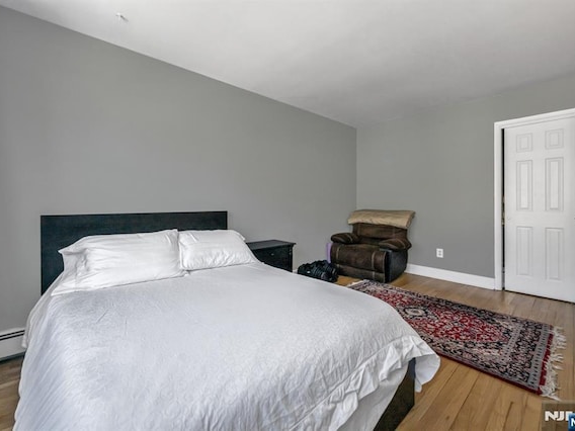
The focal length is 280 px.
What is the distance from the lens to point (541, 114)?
132 inches

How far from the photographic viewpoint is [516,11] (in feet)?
7.00

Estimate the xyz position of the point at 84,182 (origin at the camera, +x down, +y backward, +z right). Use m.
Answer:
(-0.28, -2.35, -1.72)

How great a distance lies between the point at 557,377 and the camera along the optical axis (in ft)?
6.04

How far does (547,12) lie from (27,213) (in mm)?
4211

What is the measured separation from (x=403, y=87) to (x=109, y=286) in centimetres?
365

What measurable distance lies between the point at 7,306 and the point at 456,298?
168 inches

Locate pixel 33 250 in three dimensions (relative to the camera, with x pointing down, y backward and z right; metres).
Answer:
(0.27, -2.15, -1.97)

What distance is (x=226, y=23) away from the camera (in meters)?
2.24

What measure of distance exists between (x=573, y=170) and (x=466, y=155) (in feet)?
3.58

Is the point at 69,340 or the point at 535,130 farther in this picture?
the point at 535,130

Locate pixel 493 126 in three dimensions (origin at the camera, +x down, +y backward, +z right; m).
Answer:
(-1.15, -3.69, 2.66)

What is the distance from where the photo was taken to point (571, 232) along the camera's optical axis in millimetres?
3207

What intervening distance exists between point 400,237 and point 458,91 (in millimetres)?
2084

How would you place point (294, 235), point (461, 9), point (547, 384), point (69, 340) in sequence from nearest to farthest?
point (69, 340) → point (547, 384) → point (461, 9) → point (294, 235)

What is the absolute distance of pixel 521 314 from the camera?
2.90 meters

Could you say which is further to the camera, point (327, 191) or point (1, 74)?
point (327, 191)

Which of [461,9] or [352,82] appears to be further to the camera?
[352,82]

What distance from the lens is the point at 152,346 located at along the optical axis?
105 centimetres

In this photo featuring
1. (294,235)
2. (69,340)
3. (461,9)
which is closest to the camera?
(69,340)

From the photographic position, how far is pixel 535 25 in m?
2.30

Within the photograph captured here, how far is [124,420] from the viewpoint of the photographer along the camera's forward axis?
73 cm

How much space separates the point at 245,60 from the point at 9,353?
3.15m
